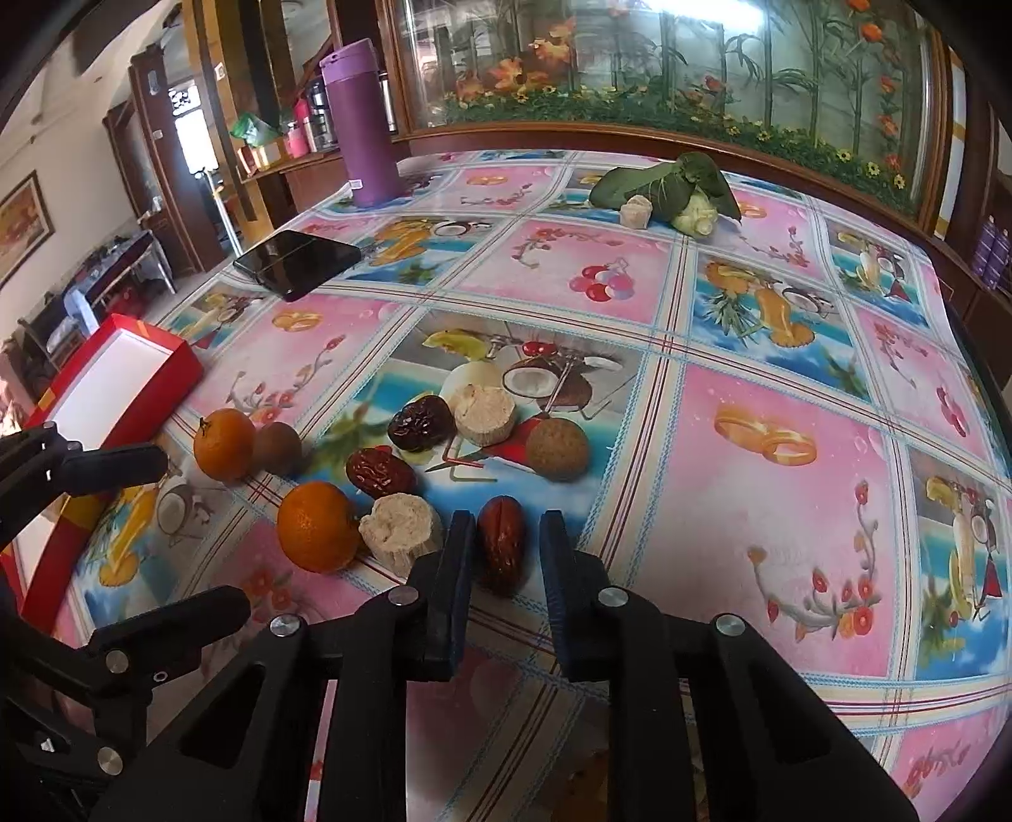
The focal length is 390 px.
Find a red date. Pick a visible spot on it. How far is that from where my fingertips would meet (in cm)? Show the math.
Where the fingertips would meet: pixel (506, 529), depth ≈ 12.9 cm
Red date: pixel (501, 542), depth ≈ 11.6 cm
Ahead = object depth - fingertip depth = 11.6 - 12.9 = -1.3 cm
Right of the fingertips ≈ -0.1 cm
Down from the fingertips ≈ 0.1 cm
Distance = √(ahead² + right² + down²) = √((-1.3)² + (-0.1)² + 0.1²) = 1.3 cm
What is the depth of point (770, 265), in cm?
24.4
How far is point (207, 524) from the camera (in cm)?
14.0
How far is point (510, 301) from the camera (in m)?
0.22
